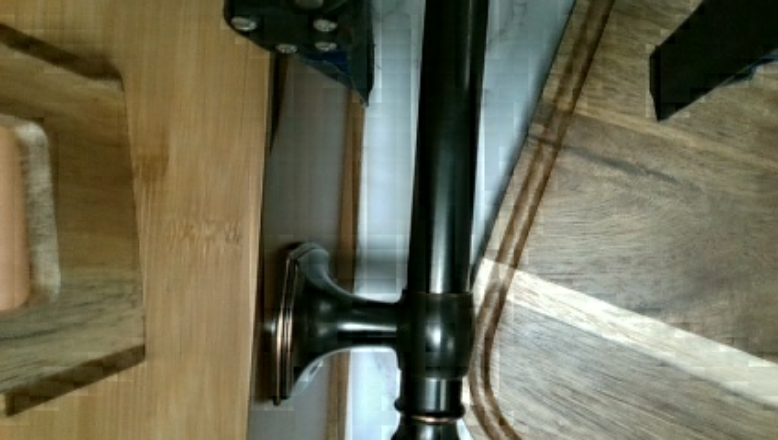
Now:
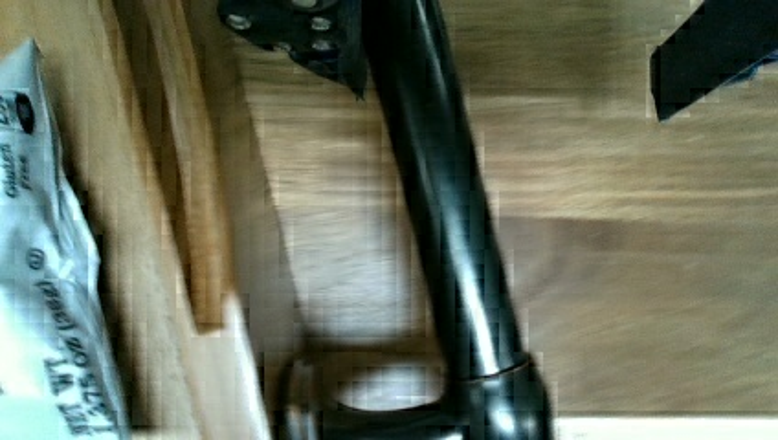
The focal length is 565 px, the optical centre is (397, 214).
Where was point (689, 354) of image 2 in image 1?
out of view
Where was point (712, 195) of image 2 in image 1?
out of view
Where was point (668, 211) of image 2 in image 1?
out of view
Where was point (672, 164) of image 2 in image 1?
out of view
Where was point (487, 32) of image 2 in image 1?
out of view
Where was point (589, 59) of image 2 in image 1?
out of view
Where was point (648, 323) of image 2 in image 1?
out of view
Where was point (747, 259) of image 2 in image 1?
out of view
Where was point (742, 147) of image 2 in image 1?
out of view
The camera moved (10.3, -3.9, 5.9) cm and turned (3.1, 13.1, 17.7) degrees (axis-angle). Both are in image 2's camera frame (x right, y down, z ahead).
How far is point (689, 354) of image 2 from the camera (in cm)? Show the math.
Same point in image 1: out of view, so can't triangulate
Depth ≈ 21.8 cm
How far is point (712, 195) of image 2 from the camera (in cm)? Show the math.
Same point in image 1: out of view, so can't triangulate
Depth ≈ 22.2 cm
